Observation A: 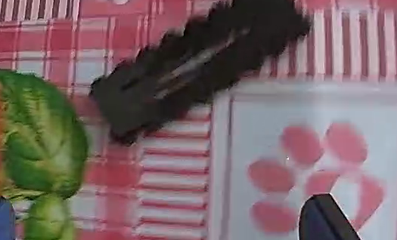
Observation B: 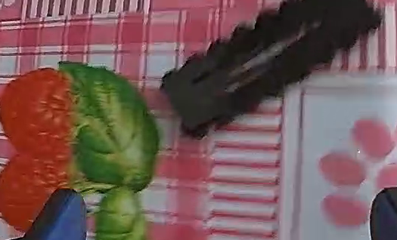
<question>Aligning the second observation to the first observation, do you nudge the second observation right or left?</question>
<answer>Left</answer>
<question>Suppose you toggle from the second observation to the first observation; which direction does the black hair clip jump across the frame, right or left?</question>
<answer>Left</answer>
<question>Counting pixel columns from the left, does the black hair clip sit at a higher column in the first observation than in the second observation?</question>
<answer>No</answer>
